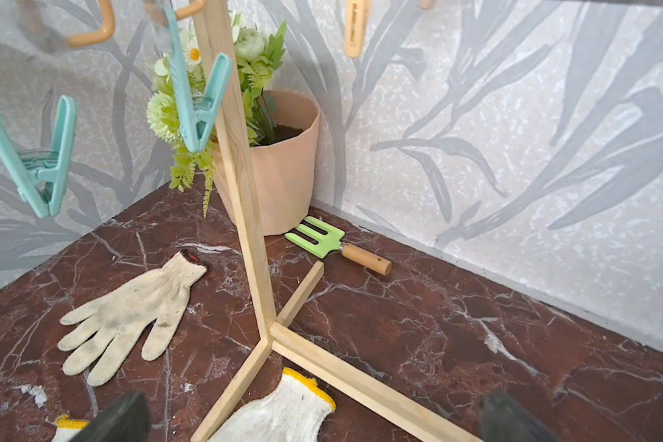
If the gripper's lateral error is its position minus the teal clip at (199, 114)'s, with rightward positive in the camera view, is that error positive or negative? Positive.
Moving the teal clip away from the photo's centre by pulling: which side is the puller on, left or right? Left.
